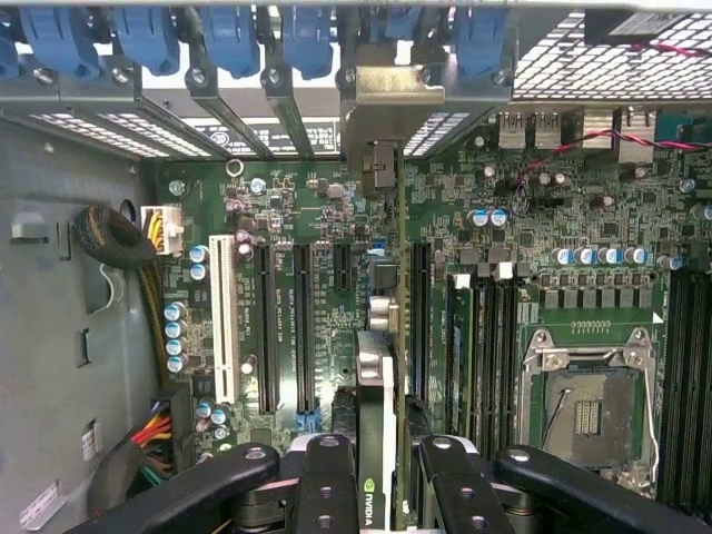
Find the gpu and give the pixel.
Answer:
(379, 377)

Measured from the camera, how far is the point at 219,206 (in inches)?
8.92

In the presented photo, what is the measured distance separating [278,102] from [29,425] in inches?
5.21

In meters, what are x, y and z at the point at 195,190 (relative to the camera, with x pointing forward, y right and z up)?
(0.225, -0.082, 0.042)

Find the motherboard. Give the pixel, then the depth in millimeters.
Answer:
(300, 210), 229 millimeters

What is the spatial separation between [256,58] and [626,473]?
281mm

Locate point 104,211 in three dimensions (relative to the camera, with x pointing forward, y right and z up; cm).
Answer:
(17.1, -9.9, 2.4)

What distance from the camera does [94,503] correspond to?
0.561 ft

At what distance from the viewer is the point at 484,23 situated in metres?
0.103

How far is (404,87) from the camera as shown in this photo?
115mm

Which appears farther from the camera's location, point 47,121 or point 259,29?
point 47,121

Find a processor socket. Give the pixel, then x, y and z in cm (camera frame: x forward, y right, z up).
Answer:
(589, 406), at (24.3, 13.1, -7.5)

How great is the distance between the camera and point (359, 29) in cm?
11.3

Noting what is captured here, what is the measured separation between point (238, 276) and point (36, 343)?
3.85 inches

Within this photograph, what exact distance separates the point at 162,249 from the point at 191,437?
10.0 cm

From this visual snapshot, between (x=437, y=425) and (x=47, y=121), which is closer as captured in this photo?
(x=47, y=121)

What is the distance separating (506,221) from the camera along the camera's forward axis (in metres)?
0.232

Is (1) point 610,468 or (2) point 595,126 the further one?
(1) point 610,468

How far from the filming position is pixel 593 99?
19.2cm

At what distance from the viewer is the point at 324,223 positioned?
0.753ft
